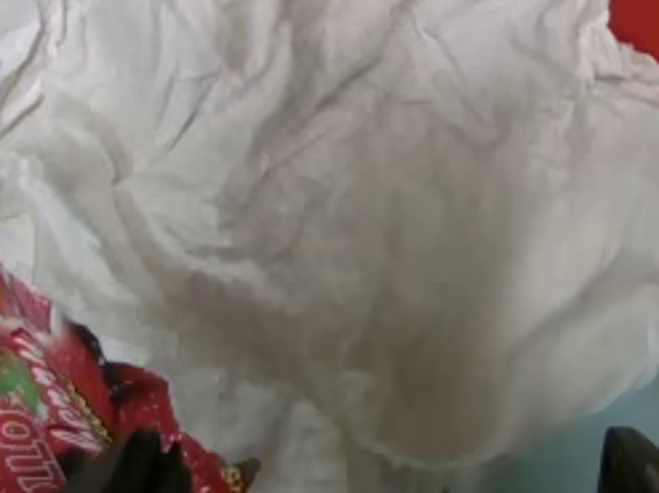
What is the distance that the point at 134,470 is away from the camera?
0.279 ft

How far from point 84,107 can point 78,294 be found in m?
0.022

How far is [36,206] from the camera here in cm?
10.3

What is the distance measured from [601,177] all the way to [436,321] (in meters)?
0.037

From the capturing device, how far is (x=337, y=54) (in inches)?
4.49

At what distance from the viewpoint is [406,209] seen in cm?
12.5

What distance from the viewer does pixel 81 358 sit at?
0.130 meters

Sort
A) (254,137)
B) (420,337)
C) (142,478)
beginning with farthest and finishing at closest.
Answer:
(420,337) > (254,137) > (142,478)

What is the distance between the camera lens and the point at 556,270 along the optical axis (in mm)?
135

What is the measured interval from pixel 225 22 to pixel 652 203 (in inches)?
3.06

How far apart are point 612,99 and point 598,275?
0.029 m

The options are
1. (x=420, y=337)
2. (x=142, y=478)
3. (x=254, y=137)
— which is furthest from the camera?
(x=420, y=337)

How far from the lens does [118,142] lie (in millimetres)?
104

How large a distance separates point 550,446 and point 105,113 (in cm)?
8.5

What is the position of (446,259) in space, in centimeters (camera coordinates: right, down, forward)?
(1.8, 0.2, 13.0)

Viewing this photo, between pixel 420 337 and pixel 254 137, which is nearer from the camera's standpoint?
pixel 254 137

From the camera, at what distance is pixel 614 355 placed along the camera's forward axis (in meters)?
0.134

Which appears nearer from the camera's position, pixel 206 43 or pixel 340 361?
pixel 206 43

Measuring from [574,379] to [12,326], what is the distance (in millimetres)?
86

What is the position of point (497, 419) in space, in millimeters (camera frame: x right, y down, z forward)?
(26, 26, 134)

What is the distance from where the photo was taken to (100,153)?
0.343 ft

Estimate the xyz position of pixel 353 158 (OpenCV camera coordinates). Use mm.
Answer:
(4, -12, 119)

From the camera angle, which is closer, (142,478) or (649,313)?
(142,478)
